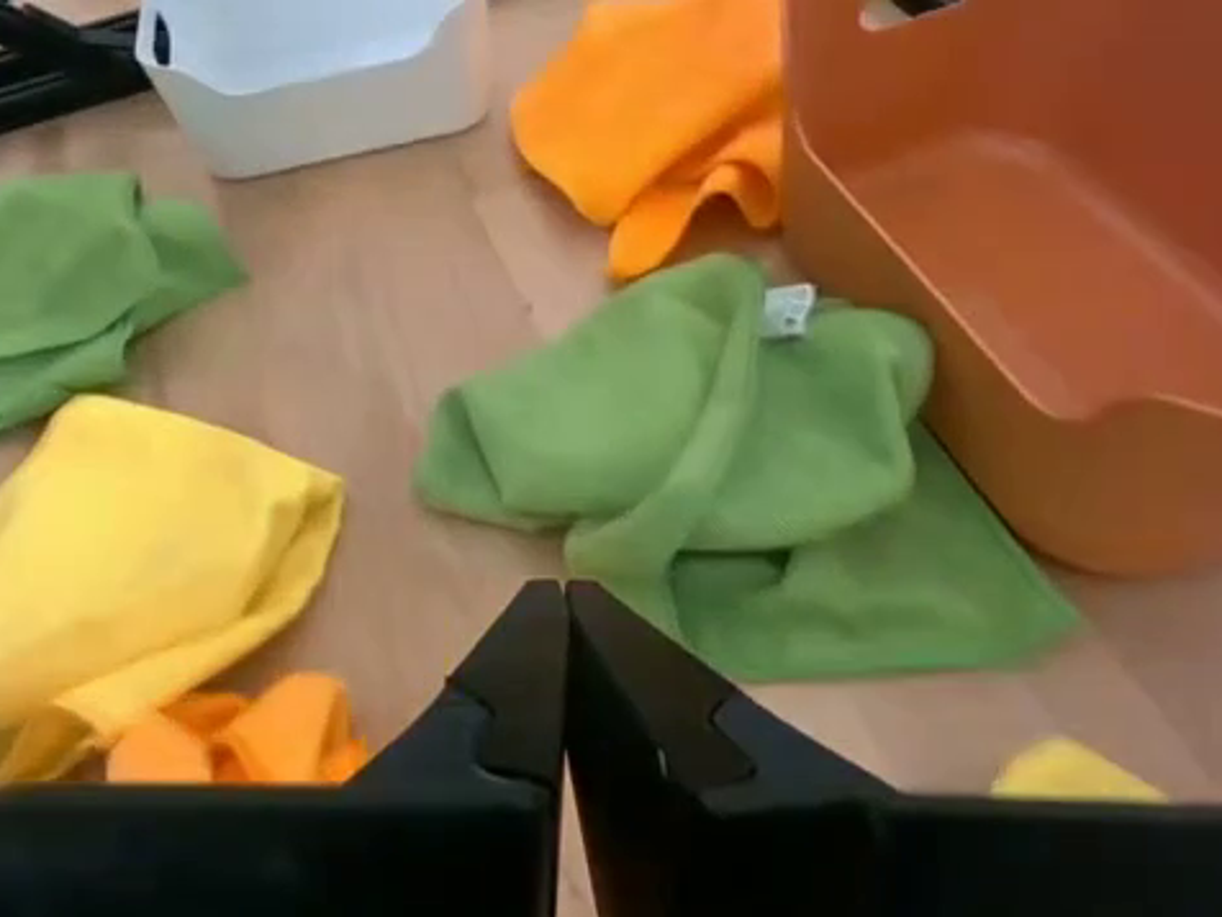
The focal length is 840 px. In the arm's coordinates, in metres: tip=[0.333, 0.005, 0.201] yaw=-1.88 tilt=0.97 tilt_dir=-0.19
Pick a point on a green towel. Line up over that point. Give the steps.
Green towel: at (774, 512)
Where the gripper would land: (630, 869)
Offset right in the picture ≈ 0.061 m
Offset up in the picture ≈ 0.102 m
Picture right, in the arm's axes = (cos(yaw), sin(yaw)) = (cos(-1.88), sin(-1.88)) = (-0.304, -0.953)
Picture up, in the arm's axes = (-sin(yaw), cos(yaw)) = (0.953, -0.304)
Move = offset right * picture right + offset up * picture up = 0.061 * (-0.304, -0.953) + 0.102 * (0.953, -0.304) = (0.079, -0.089) m
New position = tip + move = (0.333, 0.005) + (0.079, -0.089) = (0.412, -0.084) m
Distance to move = sqrt(0.079^2 + (-0.089)^2) = 0.119 m
Lined up before the move (within 0.02 m)? 0.119 >= 0.02, so no
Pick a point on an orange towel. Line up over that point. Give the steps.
Orange towel: at (219, 741)
Where the gripper would land: (630, 869)
Offset right in the picture ≈ -0.122 m
Offset up in the picture ≈ 0.030 m
Picture right, in the arm's axes = (cos(yaw), sin(yaw)) = (cos(-1.88), sin(-1.88)) = (-0.304, -0.953)
Picture up, in the arm's axes = (-sin(yaw), cos(yaw)) = (0.953, -0.304)
Move = offset right * picture right + offset up * picture up = -0.122 * (-0.304, -0.953) + 0.030 * (0.953, -0.304) = (0.066, 0.107) m
New position = tip + move = (0.333, 0.005) + (0.066, 0.107) = (0.399, 0.112) m
Distance to move = sqrt(0.066^2 + 0.107^2) = 0.126 m
Lined up before the move (within 0.02 m)? 0.126 >= 0.02, so no
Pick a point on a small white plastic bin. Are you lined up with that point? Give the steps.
Small white plastic bin: at (299, 80)
Where the gripper would land: (630, 869)
Offset right in the picture ≈ -0.136 m
Offset up in the picture ≈ 0.372 m
Picture right, in the arm's axes = (cos(yaw), sin(yaw)) = (cos(-1.88), sin(-1.88)) = (-0.304, -0.953)
Picture up, in the arm's axes = (-sin(yaw), cos(yaw)) = (0.953, -0.304)
Move = offset right * picture right + offset up * picture up = -0.136 * (-0.304, -0.953) + 0.372 * (0.953, -0.304) = (0.396, 0.017) m
New position = tip + move = (0.333, 0.005) + (0.396, 0.017) = (0.729, 0.022) m
Distance to move = sqrt(0.396^2 + 0.017^2) = 0.396 m
Lined up (within 0.02 m)? 0.396 >= 0.02, so no
